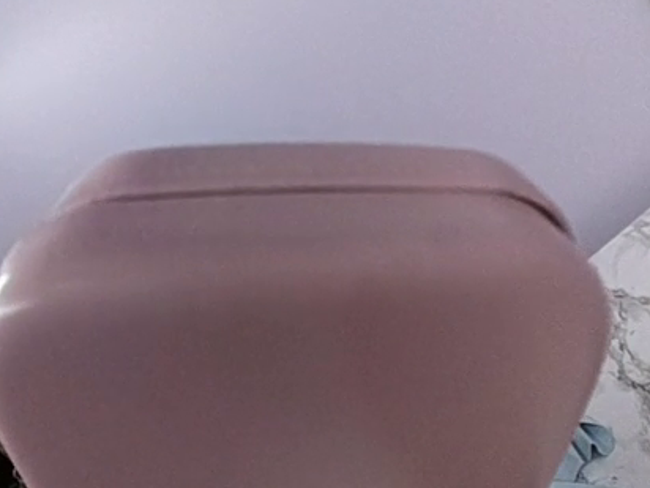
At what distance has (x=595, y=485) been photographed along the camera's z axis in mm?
384

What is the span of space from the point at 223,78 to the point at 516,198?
2.038ft

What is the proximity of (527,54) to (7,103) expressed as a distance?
678 millimetres

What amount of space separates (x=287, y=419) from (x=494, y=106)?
68.2 centimetres

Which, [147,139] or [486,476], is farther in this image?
[147,139]

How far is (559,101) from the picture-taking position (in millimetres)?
674

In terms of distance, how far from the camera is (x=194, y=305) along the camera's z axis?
48mm

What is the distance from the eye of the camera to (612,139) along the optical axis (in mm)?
692

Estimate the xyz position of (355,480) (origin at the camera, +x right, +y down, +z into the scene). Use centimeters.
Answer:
(0.4, 2.7, 5.9)

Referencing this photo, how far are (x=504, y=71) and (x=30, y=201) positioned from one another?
0.637 metres

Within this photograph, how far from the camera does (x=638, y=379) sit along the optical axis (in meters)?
0.447

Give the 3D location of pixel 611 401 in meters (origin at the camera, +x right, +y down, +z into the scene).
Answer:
(0.271, 0.144, 0.450)

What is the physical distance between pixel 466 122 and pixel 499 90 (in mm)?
63

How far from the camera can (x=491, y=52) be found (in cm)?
65.2

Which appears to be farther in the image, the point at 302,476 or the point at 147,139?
the point at 147,139

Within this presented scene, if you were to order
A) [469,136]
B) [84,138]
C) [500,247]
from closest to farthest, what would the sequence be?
[500,247] → [84,138] → [469,136]

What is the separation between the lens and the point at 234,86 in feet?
2.078

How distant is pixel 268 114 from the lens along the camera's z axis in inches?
25.43

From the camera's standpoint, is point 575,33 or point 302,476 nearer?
point 302,476

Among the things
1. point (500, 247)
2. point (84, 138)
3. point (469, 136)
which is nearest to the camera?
point (500, 247)

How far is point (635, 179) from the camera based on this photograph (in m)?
0.709

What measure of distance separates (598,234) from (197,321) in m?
0.789

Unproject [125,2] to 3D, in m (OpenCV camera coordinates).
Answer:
(-0.239, -0.298, 0.592)
